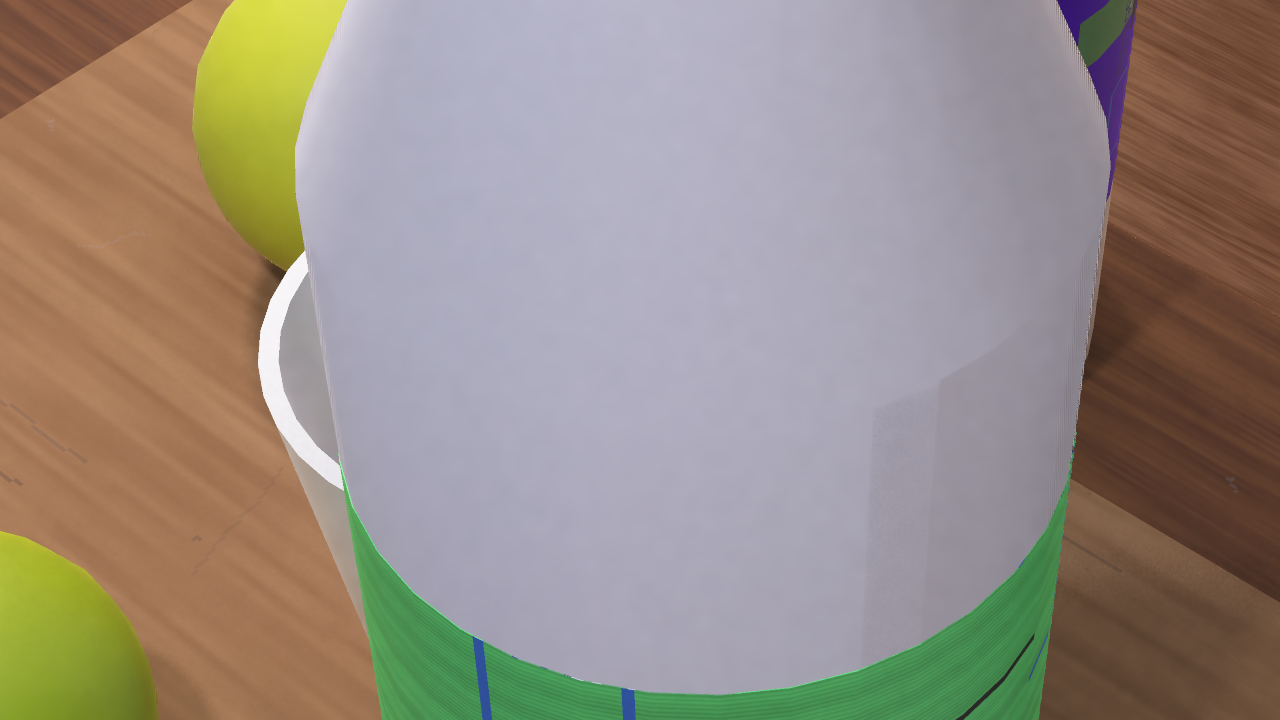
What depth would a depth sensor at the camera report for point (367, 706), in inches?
16.8
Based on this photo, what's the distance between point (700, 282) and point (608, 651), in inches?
1.7
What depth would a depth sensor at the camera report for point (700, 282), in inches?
8.3
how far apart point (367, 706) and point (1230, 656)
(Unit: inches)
5.7
